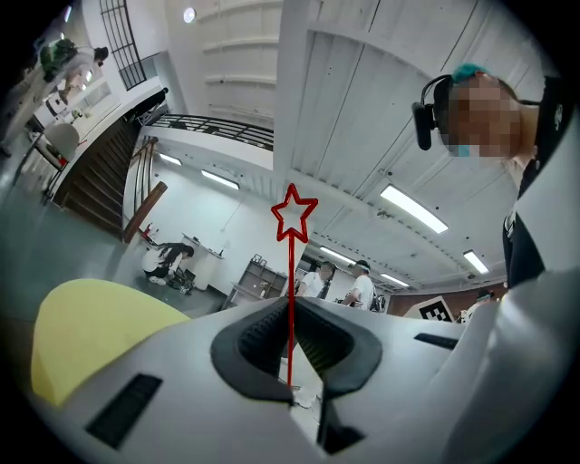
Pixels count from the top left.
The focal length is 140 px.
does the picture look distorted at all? yeah, it has a strong fisheye look with curved lines and dark corners.
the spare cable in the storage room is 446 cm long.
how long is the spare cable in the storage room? the spare cable is 446 cm long.
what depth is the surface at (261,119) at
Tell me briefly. The depth is 4.89 m.
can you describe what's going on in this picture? a gripper is holding a thin red stick with a star outline on top, inside a big indoor space. a person with a headset and a blurred-out face leans in on the right, and a few other people are busy in the background. there's also a wooden staircase off to the left.
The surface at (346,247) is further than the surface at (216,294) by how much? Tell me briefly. The surface at (346,247) is 1.51 m farther back.
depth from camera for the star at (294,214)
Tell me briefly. It's roughly 3.42 m from the lens.
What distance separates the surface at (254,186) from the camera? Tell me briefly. Roughly 3.28 m from the viewpoint.
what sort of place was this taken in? it looks like an indoor workspace with white walls and a high white ceiling.
